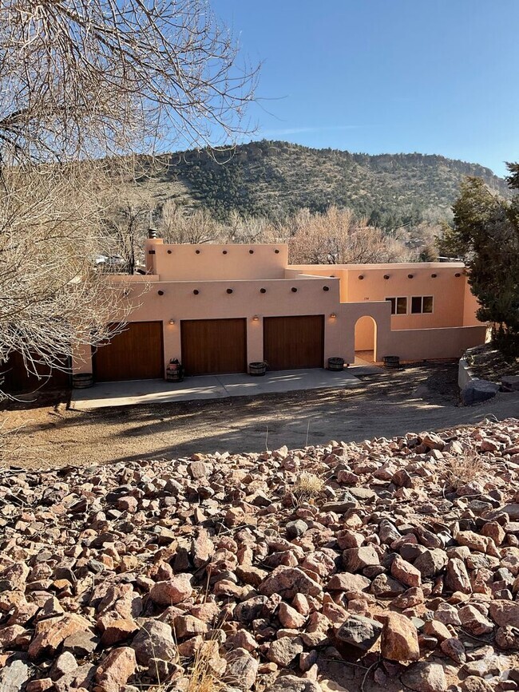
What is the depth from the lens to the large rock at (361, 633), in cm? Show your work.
Opposite edges: (341, 624), (377, 639)
True span across the view ≈ 20.5 cm
Apparent span = √((377 − 341)² + (639 − 624)²) = 39 px
Focal length ≈ 550 px
Distance = focal length × true span ÷ apparent span = 550 × 20.5 ÷ 39 = 289.1 cm
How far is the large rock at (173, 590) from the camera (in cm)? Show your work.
Opposite edges: (149, 598), (191, 584)
True span across the view ≈ 26.7 cm
Apparent span = √((191 − 149)² + (598 − 584)²) = 44 px
Distance = focal length × true span ÷ apparent span = 550 × 26.7 ÷ 44 = 333.8 cm
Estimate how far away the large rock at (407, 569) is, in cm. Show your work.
Opposite edges: (391, 563), (420, 584)
True span across the view ≈ 22.9 cm
Apparent span = √((420 − 391)² + (584 − 563)²) = 36 px
Distance = focal length × true span ÷ apparent span = 550 × 22.9 ÷ 36 = 349.9 cm
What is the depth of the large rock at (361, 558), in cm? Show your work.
Opposite edges: (342, 564), (378, 554)
True span across the view ≈ 24.7 cm
Apparent span = √((378 − 342)² + (564 − 554)²) = 37 px
Distance = focal length × true span ÷ apparent span = 550 × 24.7 ÷ 37 = 367.2 cm
